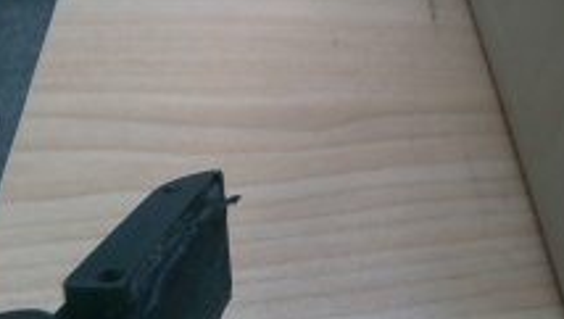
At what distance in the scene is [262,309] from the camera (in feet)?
0.510

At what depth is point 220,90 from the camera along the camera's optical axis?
0.671ft

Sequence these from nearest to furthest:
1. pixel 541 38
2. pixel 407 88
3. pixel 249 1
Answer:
pixel 541 38, pixel 407 88, pixel 249 1

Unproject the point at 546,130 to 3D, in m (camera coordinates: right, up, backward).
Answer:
(0.079, 0.009, -0.162)

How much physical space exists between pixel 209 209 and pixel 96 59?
0.140 meters

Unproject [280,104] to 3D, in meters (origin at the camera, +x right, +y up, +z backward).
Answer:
(0.000, 0.019, -0.202)

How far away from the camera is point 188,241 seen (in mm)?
83

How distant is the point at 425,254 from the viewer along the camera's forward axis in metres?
0.166

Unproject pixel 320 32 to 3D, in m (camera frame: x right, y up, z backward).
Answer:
(0.016, 0.050, -0.225)

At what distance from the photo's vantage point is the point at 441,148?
19.0cm

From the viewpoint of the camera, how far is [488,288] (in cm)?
15.9

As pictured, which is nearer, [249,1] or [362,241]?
[362,241]

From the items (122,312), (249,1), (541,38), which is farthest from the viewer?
(249,1)

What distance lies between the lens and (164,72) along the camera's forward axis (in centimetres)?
20.9

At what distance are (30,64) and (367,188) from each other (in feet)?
2.982

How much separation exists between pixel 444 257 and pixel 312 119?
0.065m

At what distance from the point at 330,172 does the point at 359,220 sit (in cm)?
2.0

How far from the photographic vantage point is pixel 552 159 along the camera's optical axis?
158 millimetres

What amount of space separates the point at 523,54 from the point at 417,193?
57 millimetres

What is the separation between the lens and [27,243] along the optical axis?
0.167 meters

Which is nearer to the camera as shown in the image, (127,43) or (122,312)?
(122,312)

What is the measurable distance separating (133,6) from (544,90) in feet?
0.512
